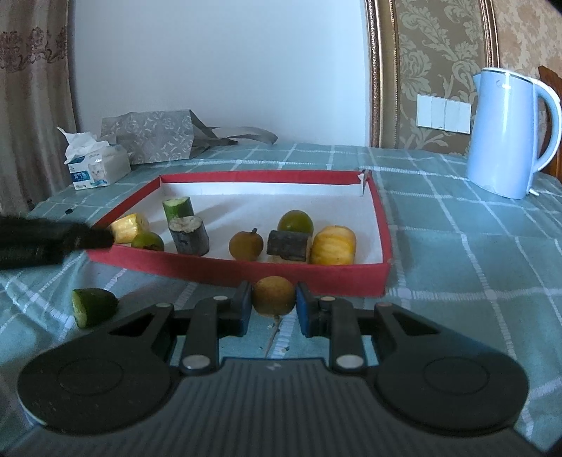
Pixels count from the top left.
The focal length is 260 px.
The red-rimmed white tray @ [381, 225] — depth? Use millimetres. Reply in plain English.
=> Around 231 mm.
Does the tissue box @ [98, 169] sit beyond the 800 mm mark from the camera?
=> no
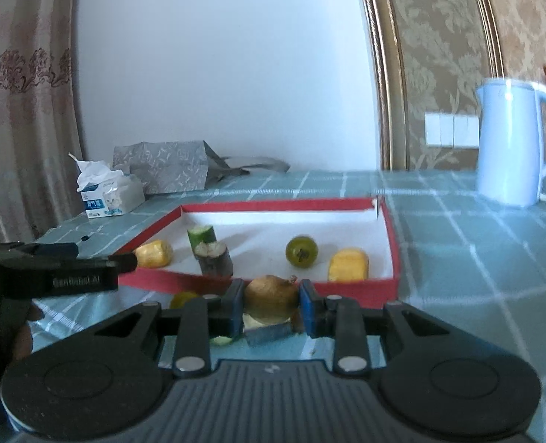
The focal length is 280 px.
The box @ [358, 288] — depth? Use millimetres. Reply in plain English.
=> Around 210 mm.
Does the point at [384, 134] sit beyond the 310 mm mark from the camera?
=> yes
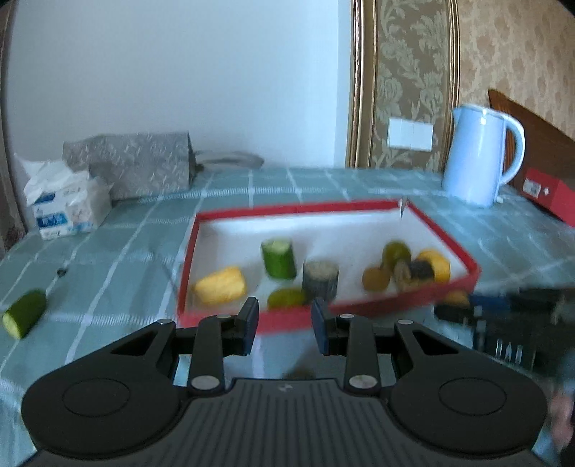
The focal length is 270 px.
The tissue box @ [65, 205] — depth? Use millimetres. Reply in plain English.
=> Around 328 mm.
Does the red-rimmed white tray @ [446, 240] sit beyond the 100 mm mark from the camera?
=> yes
